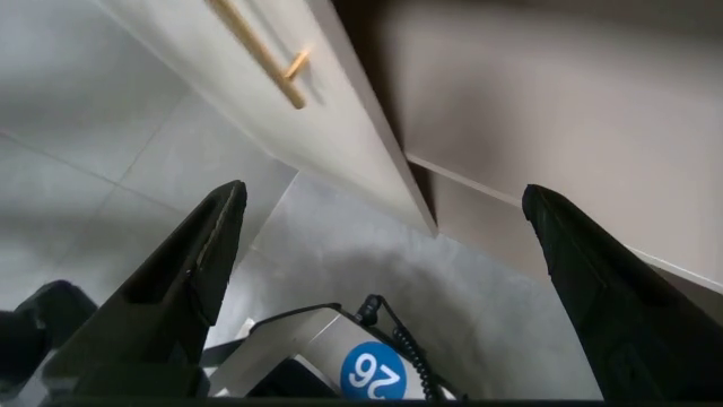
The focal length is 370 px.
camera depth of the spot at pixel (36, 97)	469 mm
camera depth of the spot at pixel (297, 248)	895 mm
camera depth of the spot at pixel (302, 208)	924 mm
